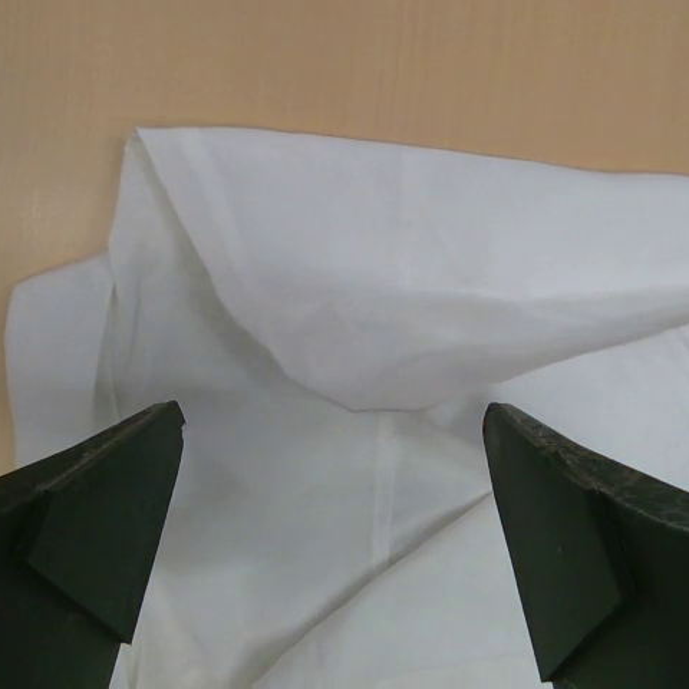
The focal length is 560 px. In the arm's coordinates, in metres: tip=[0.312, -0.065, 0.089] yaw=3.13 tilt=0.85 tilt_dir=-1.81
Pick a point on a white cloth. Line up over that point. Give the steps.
White cloth: at (287, 280)
Where the gripper would land: (293, 382)
Offset right in the picture ≈ -0.001 m
Offset up in the picture ≈ 0.039 m
Picture right, in the arm's axes = (cos(yaw), sin(yaw)) = (cos(3.13), sin(3.13)) = (-1.000, 0.012)
Picture up, in the arm's axes = (-sin(yaw), cos(yaw)) = (-0.012, -1.000)
Move = offset right × picture right + offset up × picture up = -0.001 × (-1.000, 0.012) + 0.039 × (-0.012, -1.000) = (0.001, -0.039) m
Goal = tip + move = (0.312, -0.065) + (0.001, -0.039) = (0.313, -0.104) m
Length of the move = √(0.001² + (-0.039)²) = 0.039 m
Lined up before moving (within 0.02 m)? 0.039 ≥ 0.02, so no
